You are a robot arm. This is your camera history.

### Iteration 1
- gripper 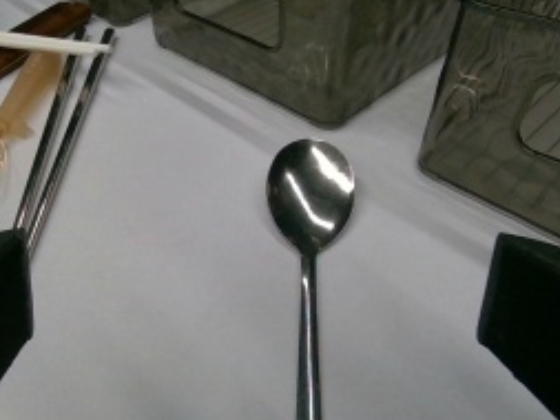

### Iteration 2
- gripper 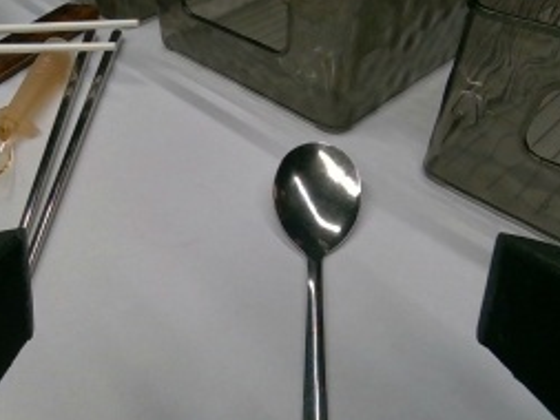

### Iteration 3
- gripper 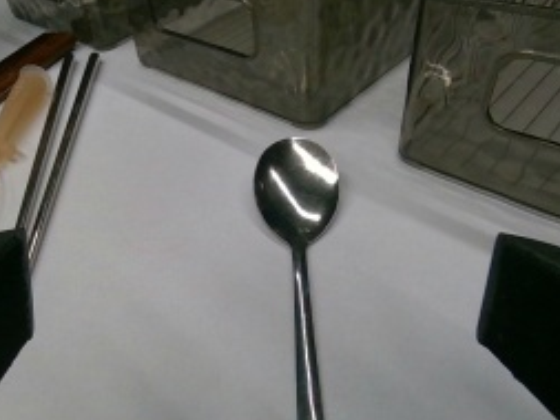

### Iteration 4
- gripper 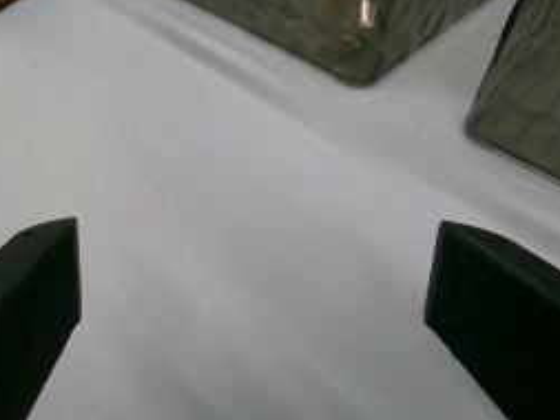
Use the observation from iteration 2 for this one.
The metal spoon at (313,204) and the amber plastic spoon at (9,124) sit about 0.164 m from each other.
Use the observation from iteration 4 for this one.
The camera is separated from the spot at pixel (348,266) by 0.157 m.
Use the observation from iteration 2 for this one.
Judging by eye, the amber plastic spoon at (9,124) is 0.235 m from the camera.
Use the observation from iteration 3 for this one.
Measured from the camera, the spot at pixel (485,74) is 0.188 m away.
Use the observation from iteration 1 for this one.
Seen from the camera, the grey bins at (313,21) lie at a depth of 0.214 m.
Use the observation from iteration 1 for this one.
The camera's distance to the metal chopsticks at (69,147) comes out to 0.231 m.
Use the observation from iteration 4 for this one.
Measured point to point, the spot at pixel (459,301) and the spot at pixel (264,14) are 0.172 m apart.
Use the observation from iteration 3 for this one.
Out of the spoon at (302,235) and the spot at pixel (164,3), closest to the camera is the spoon at (302,235).
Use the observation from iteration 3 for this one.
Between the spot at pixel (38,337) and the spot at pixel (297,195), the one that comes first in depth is the spot at pixel (38,337).
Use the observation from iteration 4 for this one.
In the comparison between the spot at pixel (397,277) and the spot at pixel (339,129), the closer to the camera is the spot at pixel (397,277).
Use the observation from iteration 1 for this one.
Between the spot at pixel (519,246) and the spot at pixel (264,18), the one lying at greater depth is the spot at pixel (264,18).
